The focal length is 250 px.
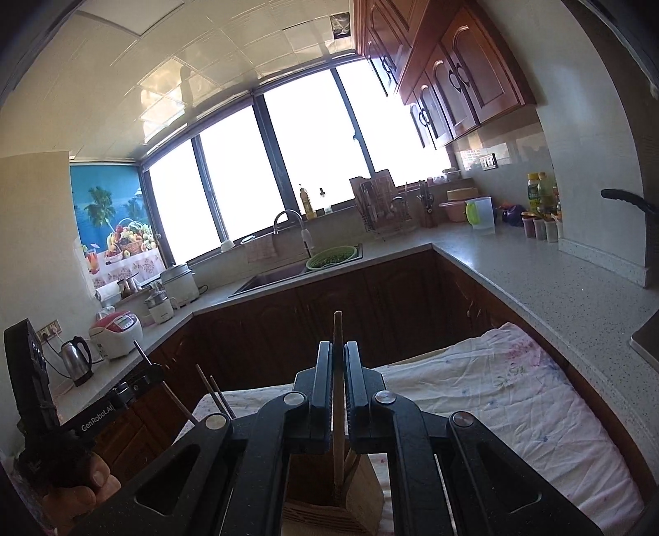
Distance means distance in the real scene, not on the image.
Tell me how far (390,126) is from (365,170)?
1.403 ft

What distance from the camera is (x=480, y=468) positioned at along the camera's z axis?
44 millimetres

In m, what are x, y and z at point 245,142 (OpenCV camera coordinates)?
(-0.749, -1.178, 1.794)

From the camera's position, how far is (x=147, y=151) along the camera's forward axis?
174.9 cm

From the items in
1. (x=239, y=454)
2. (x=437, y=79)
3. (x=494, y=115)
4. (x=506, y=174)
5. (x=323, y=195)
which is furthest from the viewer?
(x=323, y=195)

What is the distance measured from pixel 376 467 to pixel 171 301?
67.24 inches

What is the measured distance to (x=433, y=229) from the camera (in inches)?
55.42

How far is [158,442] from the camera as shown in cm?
83.1

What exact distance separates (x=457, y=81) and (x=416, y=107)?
69.3 centimetres

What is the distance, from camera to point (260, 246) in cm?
181.9

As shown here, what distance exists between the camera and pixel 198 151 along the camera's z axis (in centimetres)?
181.8

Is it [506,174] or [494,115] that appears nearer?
[494,115]

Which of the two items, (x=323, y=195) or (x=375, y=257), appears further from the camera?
(x=323, y=195)

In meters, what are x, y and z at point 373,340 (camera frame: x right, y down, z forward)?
(0.214, 0.317, 1.359)

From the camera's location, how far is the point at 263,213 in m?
1.971

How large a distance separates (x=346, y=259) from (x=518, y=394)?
1.196 meters

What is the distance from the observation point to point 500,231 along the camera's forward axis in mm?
961
